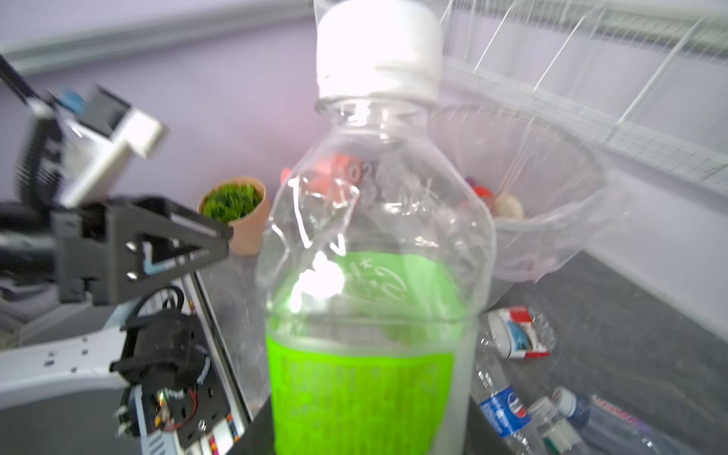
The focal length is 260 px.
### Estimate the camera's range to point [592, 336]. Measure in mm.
The z-distance from the camera to point [592, 336] is 459mm.

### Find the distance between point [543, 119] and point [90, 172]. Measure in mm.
A string stretched from point [543, 119] to point [90, 172] would measure 531mm.

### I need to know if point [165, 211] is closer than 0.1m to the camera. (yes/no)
no

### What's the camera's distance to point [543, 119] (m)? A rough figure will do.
Looking through the camera, point [543, 119] is about 0.40m away.

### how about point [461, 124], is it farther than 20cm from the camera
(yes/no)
yes

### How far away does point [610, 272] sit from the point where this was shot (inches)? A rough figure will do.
The distance between the lens and point [610, 272] is 21in.

